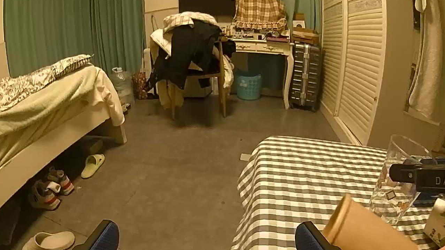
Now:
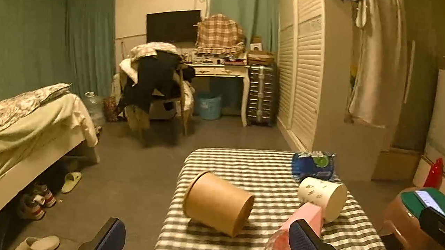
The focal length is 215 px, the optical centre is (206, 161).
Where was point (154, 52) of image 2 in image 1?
[191, 21]
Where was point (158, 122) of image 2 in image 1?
[192, 100]
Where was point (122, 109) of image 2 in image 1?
[153, 84]
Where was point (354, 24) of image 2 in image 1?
[414, 7]
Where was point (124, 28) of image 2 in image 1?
[154, 1]
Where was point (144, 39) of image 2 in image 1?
[176, 11]
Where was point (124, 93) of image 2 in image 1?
[155, 67]
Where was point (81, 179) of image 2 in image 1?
[104, 162]
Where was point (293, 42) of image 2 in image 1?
[342, 20]
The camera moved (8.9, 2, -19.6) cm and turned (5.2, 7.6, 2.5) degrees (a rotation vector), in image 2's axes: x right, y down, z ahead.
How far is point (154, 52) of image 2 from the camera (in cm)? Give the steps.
In image 1: (191, 21)
Lens distortion: too large to triangulate
Depth ≈ 145.6 cm
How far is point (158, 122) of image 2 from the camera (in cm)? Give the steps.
In image 1: (192, 100)
Lens distortion: small
With the camera's turn undone = (192, 100) rotated by (-5.2, -7.6, -2.5) degrees = (161, 121)
Disparity in x = 161 − 158 = 3 px, too small to triangulate
Depth ≈ 248.1 cm
